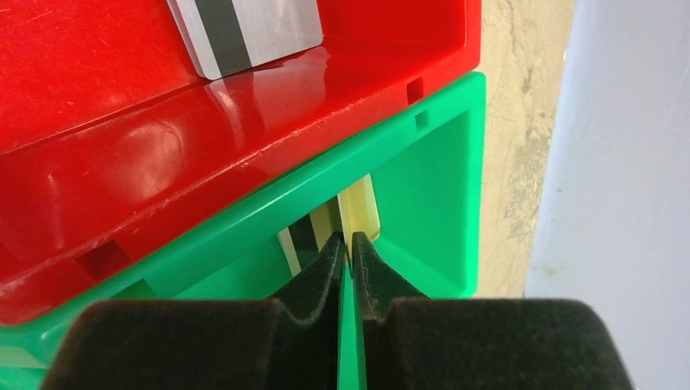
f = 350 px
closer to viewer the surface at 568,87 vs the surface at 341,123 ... surface at 341,123
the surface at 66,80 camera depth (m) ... 0.110
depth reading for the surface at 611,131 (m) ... 0.365
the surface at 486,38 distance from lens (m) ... 0.247
